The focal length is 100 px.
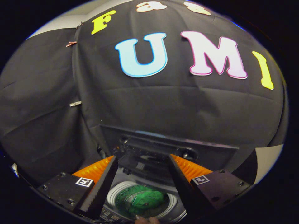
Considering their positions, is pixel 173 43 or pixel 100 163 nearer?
pixel 100 163

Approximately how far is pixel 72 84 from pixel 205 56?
958 millimetres

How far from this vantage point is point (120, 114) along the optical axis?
664 millimetres

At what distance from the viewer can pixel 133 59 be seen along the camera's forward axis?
19.61 inches

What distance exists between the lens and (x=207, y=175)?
0.225 ft

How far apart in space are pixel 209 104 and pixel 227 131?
0.738ft

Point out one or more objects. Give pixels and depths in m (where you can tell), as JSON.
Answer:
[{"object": "washing machine", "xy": [158, 152]}, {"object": "black cloth wall", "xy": [177, 102], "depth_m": 0.513}, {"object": "green garment", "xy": [142, 199]}]

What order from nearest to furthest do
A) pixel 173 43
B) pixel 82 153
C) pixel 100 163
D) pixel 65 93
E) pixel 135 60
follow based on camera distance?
pixel 100 163, pixel 173 43, pixel 135 60, pixel 65 93, pixel 82 153

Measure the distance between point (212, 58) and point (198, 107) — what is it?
0.311m

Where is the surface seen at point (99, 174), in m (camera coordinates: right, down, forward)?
(-0.053, 0.078, 0.081)

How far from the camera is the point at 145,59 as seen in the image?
1.574 ft

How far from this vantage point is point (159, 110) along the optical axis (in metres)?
0.562

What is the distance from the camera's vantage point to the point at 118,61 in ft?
1.732

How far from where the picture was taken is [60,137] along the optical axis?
580mm

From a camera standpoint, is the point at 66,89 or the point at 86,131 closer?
the point at 66,89

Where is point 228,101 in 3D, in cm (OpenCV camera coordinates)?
(41.1, -6.6, 41.0)

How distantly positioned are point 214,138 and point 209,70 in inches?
16.74

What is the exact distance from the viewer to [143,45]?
451mm
